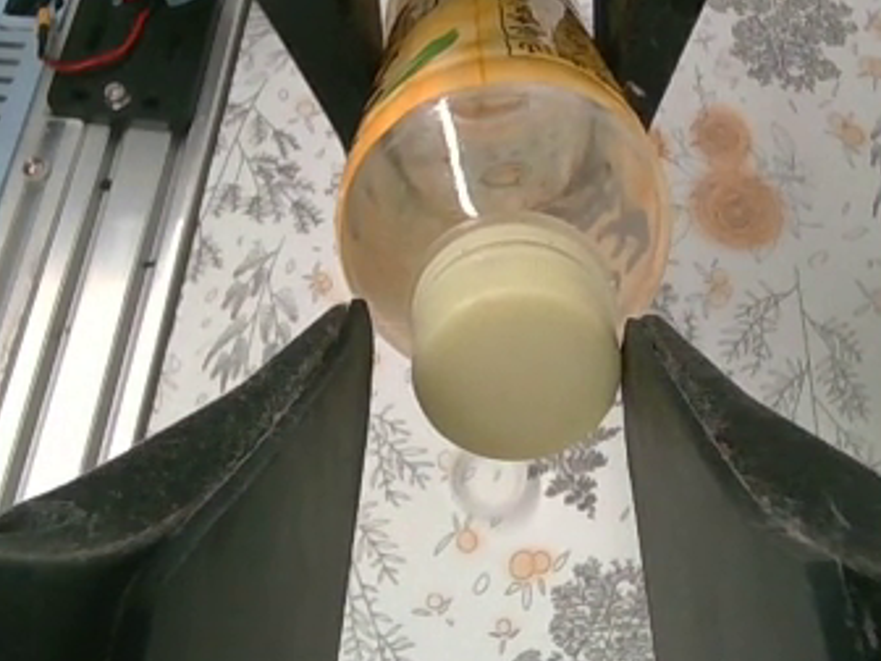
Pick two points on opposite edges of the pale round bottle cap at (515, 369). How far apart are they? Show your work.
Real span ≈ 3.5 cm
Endpoints: (515, 224), (515, 460)
Span in the image = 460 − 224 = 236 px
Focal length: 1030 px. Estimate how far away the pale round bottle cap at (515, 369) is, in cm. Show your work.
Depth = focal length × real span / span in the image = 1030 × 3.5 / 236 = 15.3 cm
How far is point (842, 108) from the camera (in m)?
0.532
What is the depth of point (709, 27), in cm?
55.2
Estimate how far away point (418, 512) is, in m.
0.422
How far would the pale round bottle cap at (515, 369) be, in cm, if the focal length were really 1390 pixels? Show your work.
Depth = focal length × real span / span in the image = 1390 × 3.5 / 236 = 20.6 cm
